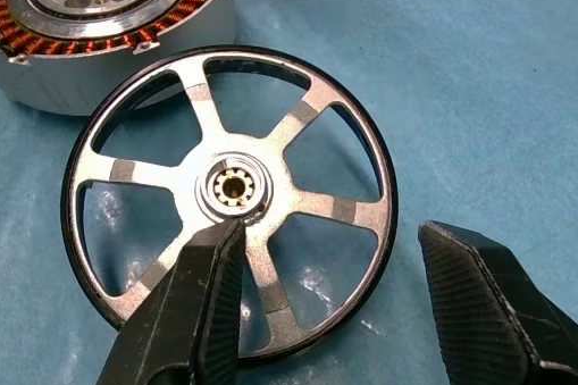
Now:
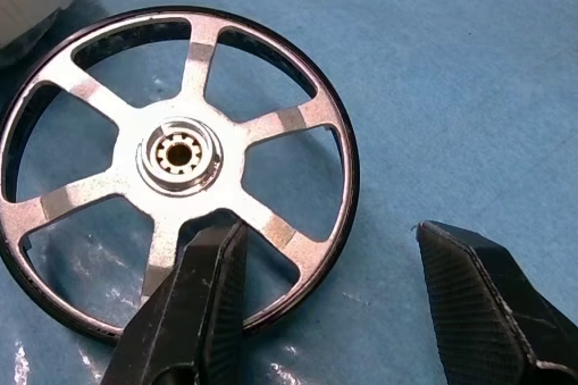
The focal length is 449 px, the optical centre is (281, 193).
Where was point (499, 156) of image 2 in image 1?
[541, 205]
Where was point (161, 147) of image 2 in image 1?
[213, 171]
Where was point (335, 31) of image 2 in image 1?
[396, 53]
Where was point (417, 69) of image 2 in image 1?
[473, 103]
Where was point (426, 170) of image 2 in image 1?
[464, 212]
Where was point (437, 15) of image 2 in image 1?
[504, 45]
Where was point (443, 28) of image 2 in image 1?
[508, 61]
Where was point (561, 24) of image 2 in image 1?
out of view
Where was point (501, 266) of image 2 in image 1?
on the gripper
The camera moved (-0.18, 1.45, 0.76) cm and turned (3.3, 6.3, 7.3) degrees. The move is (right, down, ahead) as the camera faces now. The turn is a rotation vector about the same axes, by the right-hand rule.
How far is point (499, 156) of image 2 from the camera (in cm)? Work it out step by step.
In image 1: (541, 205)
Lens distortion: small
Without the rotation = (541, 205) rotated by (-3.3, -6.3, -7.3) degrees = (480, 201)
Parallax in y = 201 - 156 = 45 px
Pixels from centre = 201 - 193 = 8 px
Depth = (focal length * move down - pixels from centre * move ahead) / parallax = (449 * 1.45 - 8 * 0.76) / 45 = (651.05 - 6.08) / 45 = 644.97 / 45 = 14.3 cm
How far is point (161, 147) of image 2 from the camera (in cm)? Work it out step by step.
In image 1: (213, 171)
Lens distortion: small
Without the rotation = (213, 171) rotated by (-3.3, -6.3, -7.3) degrees = (161, 209)
Parallax in y = 209 - 147 = 62 px
Pixels from centre = 209 - 193 = 16 px
Depth = (focal length * move down - pixels from centre * move ahead) / parallax = (449 * 1.45 - 16 * 0.76) / 62 = (651.05 - 12.16) / 62 = 638.89 / 62 = 10.3 cm
